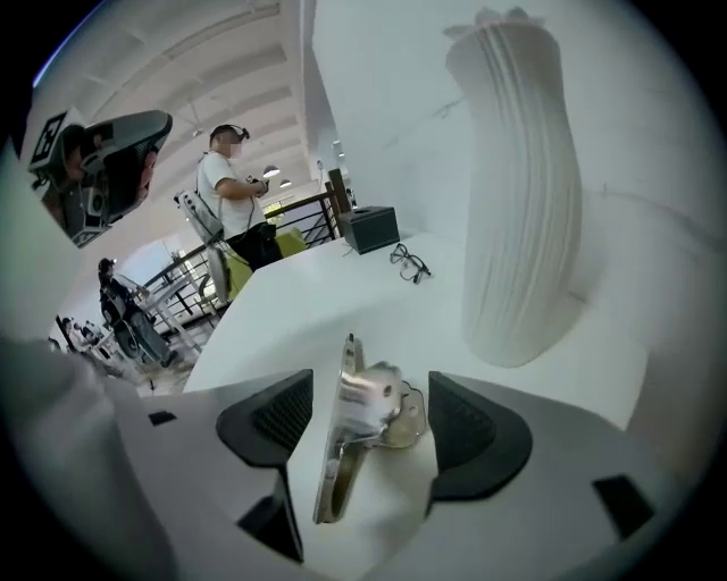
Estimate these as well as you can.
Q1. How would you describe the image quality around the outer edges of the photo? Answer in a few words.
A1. Dark and distorted, with fisheye vignetting.

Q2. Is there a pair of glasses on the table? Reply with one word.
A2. Yes

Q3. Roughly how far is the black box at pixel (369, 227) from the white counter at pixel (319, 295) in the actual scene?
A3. 22.2cm.

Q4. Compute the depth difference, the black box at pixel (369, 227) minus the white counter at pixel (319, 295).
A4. 9.8cm.

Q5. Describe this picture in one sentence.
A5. A fisheye view shows gripper jaws around a shiny metal clip-like object over a white table with a tall white ribbed vase, a pair of glasses and a dark box, while people stand in the room behind.

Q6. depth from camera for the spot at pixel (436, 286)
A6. 26.3cm.

